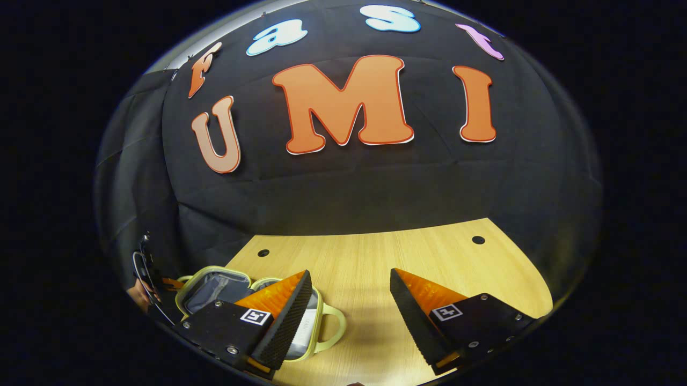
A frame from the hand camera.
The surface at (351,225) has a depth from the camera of 628 mm.
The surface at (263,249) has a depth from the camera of 651 mm.
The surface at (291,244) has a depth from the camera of 671 mm.
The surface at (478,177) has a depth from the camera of 460 mm.
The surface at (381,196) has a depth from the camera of 538 mm.
